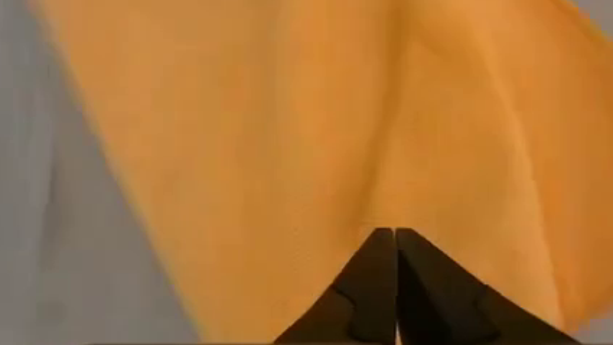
Distance from camera: which is greater, pixel 429,100 or pixel 468,303?
pixel 429,100
Tell me the distance from the viewpoint to pixel 250,266.
about 18.0 cm
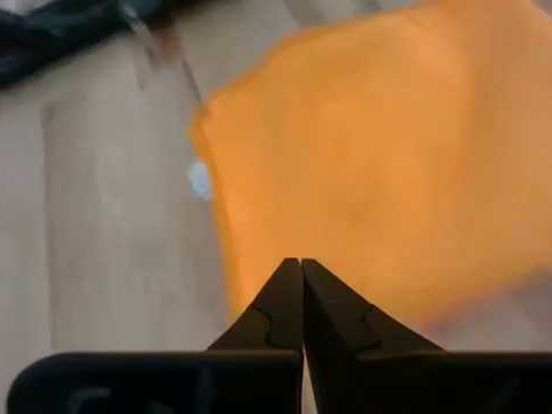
Tell me the distance from the viewpoint to pixel 206,73.
about 31.2 cm
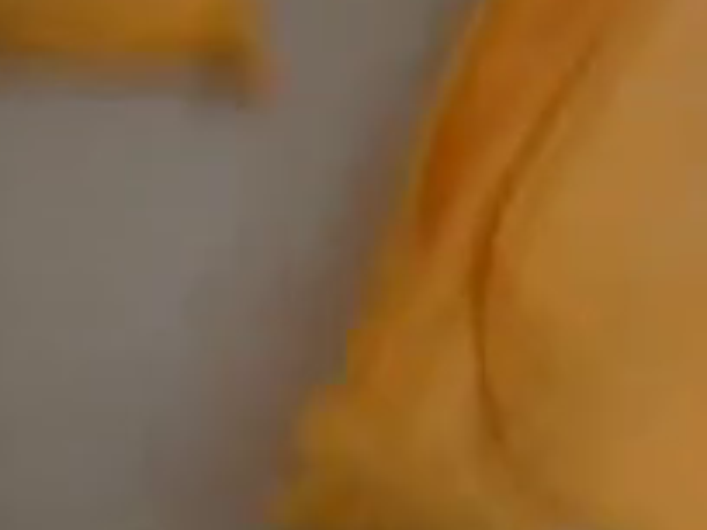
Tell me the distance from the viewpoint to pixel 344,168.
about 13.6 cm
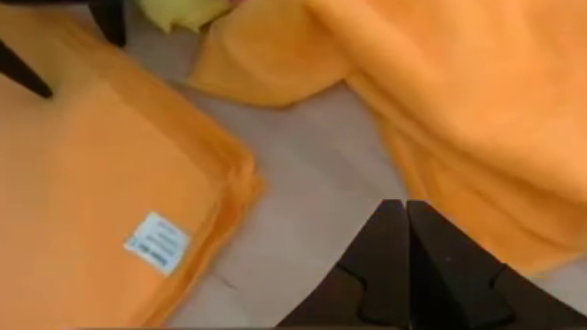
Tell me the distance from the viewpoint to pixel 141,190.
about 27.9 cm
